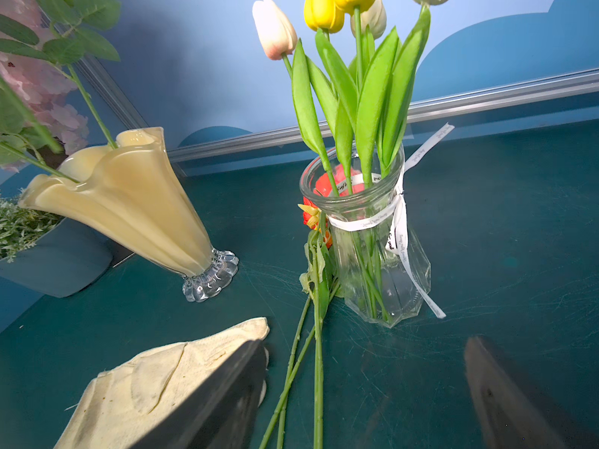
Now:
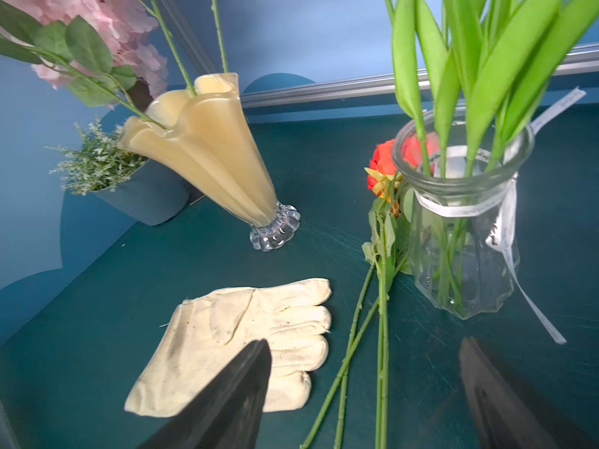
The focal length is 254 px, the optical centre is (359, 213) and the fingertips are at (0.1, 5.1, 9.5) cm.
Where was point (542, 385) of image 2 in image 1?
[457, 371]
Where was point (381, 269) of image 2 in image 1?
[314, 295]
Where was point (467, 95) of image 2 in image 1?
[355, 133]
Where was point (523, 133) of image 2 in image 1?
[396, 156]
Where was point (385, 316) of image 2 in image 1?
[320, 340]
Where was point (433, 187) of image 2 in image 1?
[333, 205]
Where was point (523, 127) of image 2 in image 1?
[396, 152]
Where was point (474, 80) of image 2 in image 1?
[355, 121]
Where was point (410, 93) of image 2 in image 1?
[312, 134]
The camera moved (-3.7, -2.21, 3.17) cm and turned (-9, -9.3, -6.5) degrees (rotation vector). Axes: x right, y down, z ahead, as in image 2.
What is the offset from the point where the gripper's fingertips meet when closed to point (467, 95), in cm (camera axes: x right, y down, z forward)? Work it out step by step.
Match in image 1: (355, 133)
Lens distortion: small
Corrected for the turn = (355, 133) rotated by (9, 9.3, 6.5) degrees = (410, 87)
Parallax in x = 410 - 467 = -57 px
Pixels from centre = 410 - 359 = 51 px
Depth = (focal length * move right - pixels from centre * move ahead) / parallax = (254 * (-3.7) - 51 * 3.17) / (-57) = (-939.8 - 161.67) / (-57) = -1101.47 / (-57) = 19.3 cm
Right of the camera: about 8.2 cm
Down from the camera: about -8.3 cm
Offset = (right, down, depth) - fingertips = (8.2, -8.3, 19.3) - (0.1, 5.1, 9.5) = (8.1, -13.4, 9.8) cm
If I closed now, would that point be between the fingertips? no
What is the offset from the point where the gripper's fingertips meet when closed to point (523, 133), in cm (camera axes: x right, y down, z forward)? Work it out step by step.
Match in image 1: (396, 156)
Lens distortion: small
Corrected for the turn = (396, 156) rotated by (9, 9.3, 6.5) degrees = (452, 116)
Parallax in x = 452 - 523 = -71 px
Pixels from centre = 452 - 359 = 93 px
Depth = (focal length * move right - pixels from centre * move ahead) / parallax = (254 * (-3.7) - 93 * 3.17) / (-71) = (-939.8 - 294.81) / (-71) = -1234.61 / (-71) = 17.4 cm
Right of the camera: about 11.2 cm
Down from the camera: about -5.1 cm
Offset = (right, down, depth) - fingertips = (11.2, -5.1, 17.4) - (0.1, 5.1, 9.5) = (11.1, -10.2, 7.9) cm
If I closed now, would that point be between the fingertips? no
